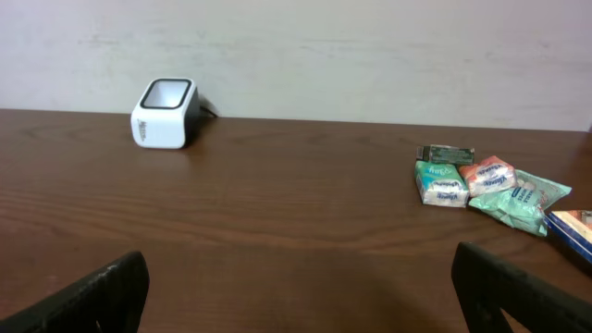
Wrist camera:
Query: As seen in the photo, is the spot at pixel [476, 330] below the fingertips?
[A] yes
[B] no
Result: A
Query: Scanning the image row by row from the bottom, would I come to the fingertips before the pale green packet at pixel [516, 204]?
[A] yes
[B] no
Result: A
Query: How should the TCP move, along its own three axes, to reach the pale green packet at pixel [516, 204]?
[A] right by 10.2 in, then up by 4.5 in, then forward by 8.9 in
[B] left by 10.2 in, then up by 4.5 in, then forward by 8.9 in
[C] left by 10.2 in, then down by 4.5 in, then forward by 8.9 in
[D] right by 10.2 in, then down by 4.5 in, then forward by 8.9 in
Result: D
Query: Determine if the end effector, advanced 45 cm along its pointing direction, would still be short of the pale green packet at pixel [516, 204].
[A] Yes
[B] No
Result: B
